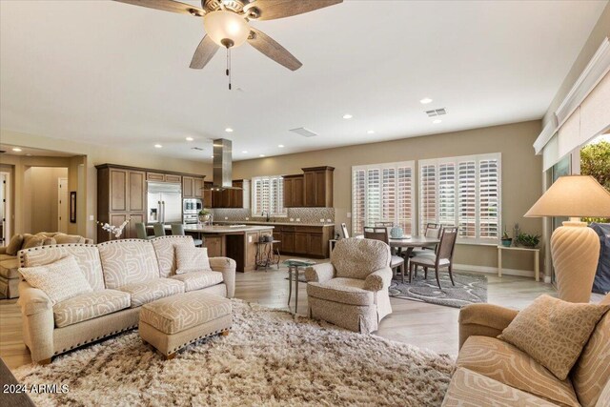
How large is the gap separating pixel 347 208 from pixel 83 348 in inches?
244

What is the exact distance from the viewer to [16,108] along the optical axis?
4.76m

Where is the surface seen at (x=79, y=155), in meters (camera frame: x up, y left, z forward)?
(1.21, 5.70, 7.51)

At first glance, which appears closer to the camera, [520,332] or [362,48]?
[520,332]

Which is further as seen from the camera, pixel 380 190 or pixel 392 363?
pixel 380 190

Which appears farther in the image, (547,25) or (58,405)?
(547,25)

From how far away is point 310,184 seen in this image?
8.25 meters

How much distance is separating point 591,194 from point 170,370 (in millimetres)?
3352

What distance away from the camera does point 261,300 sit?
164 inches

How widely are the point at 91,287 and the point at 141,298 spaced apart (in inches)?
22.0

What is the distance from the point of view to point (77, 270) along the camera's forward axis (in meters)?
3.01

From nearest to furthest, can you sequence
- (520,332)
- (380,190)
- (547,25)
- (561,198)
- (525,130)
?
(520,332) < (561,198) < (547,25) < (525,130) < (380,190)

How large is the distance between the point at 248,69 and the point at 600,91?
3448 mm

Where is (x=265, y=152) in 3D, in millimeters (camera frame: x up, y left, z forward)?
(1507, 1180, 8859)

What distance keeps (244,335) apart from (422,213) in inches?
198

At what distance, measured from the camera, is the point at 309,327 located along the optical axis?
318 cm

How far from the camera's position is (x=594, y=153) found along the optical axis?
10.7ft

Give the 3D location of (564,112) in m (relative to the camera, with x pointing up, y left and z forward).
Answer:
(1.12, -3.20, 3.66)

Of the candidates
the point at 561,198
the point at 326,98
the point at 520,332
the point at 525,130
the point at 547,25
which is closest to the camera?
the point at 520,332

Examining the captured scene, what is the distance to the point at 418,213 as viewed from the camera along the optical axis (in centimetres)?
673

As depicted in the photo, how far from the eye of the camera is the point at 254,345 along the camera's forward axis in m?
2.79

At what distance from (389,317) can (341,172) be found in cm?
500

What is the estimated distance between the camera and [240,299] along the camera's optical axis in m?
4.16
